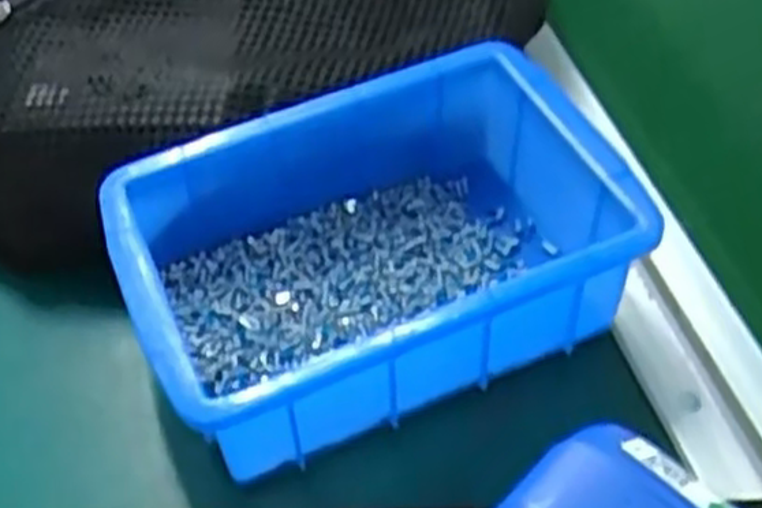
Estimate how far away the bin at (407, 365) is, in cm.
31.2
